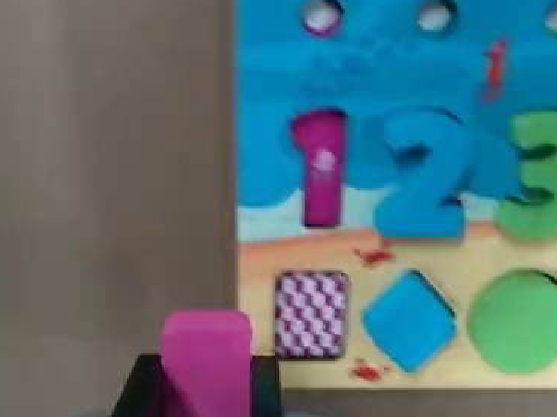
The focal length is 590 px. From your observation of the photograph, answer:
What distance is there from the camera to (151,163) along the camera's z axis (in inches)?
7.59

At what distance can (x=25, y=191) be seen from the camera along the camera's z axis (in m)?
0.193

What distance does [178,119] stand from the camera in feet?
0.619

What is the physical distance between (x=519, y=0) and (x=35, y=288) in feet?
0.607

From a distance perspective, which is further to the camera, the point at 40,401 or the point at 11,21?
the point at 40,401

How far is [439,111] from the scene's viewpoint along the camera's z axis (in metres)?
0.187

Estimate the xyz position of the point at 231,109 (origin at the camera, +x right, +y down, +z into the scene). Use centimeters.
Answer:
(-1.5, -3.2, 18.9)

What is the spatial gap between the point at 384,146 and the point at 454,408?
4.15 inches

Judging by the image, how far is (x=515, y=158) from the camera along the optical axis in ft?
0.641

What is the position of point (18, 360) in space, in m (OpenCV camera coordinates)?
(-0.096, 0.056, 0.213)

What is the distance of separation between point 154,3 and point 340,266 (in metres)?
0.105

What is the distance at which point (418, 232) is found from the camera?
198mm

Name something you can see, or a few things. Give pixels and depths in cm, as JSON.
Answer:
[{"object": "pink block", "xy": [204, 352], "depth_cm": 14.0}]

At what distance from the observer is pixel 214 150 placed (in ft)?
0.634

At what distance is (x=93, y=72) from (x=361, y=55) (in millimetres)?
84

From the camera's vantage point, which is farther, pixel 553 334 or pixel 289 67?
pixel 553 334

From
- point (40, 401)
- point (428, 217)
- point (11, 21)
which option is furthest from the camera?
point (40, 401)

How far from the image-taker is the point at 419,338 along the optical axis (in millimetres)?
210
